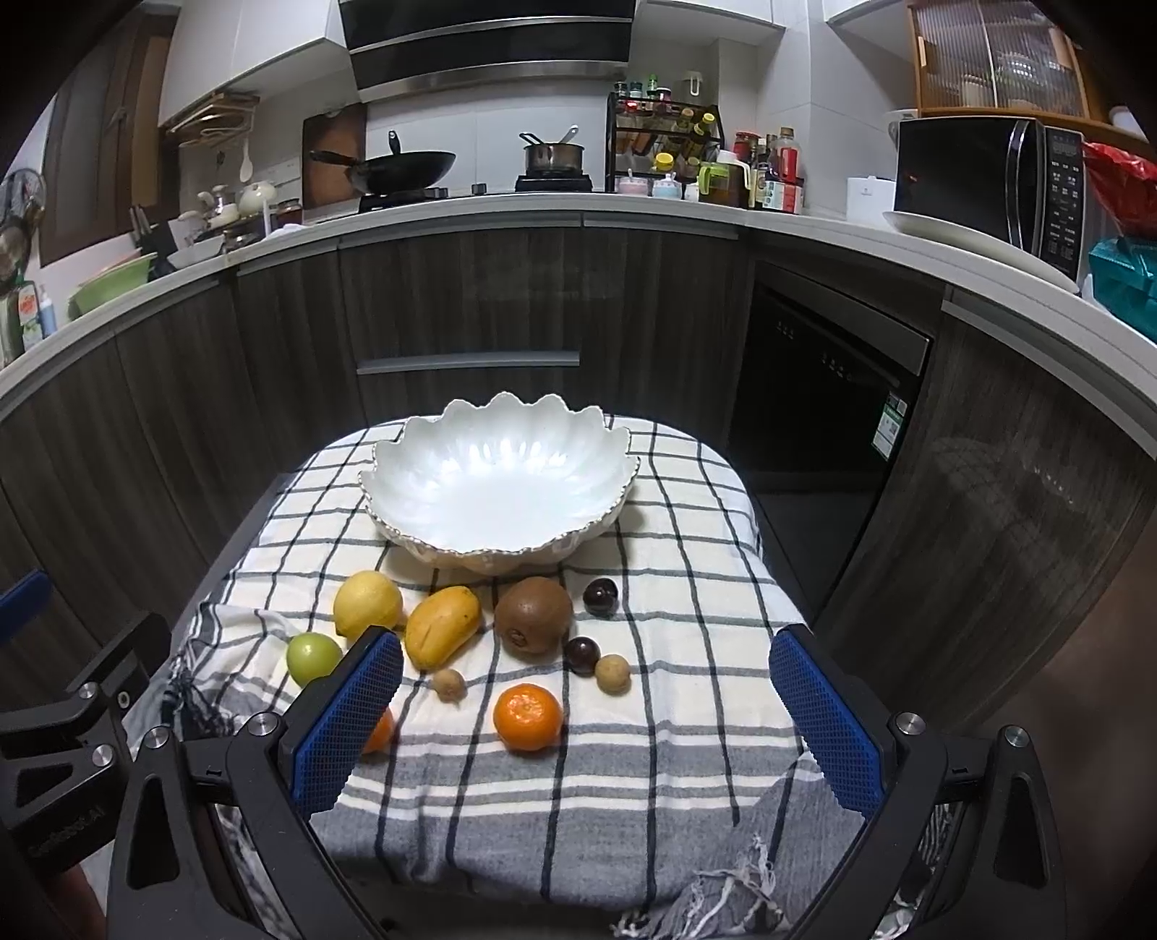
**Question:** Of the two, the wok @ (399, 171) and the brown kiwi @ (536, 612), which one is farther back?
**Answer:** The wok

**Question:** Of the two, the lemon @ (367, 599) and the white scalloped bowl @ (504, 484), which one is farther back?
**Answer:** The white scalloped bowl

